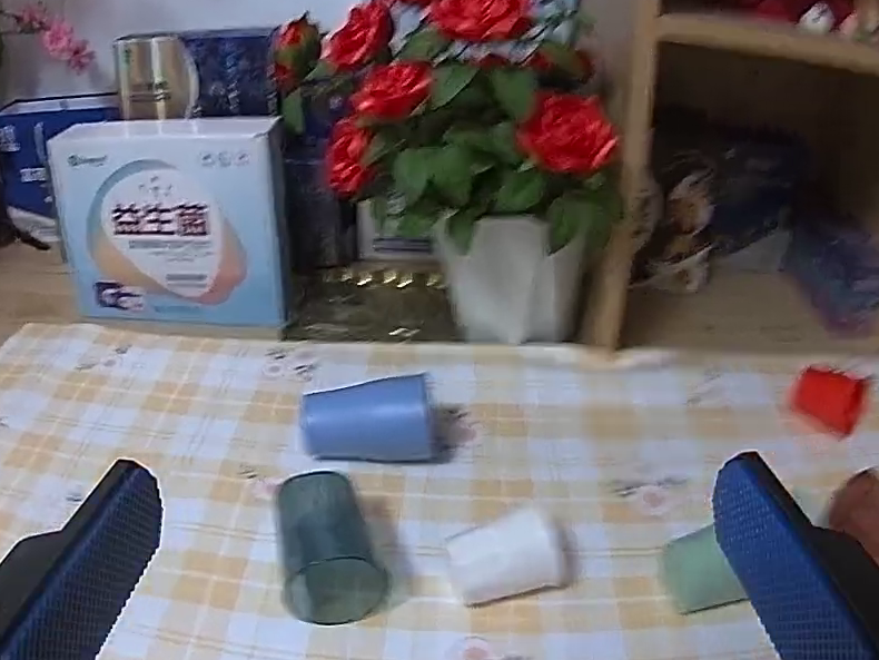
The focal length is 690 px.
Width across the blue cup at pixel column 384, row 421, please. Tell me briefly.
About 7 centimeters across.
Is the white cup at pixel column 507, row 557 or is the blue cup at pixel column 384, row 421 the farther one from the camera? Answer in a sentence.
The blue cup is the farther one.
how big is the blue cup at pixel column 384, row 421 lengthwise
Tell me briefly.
Roughly 11 centimeters.
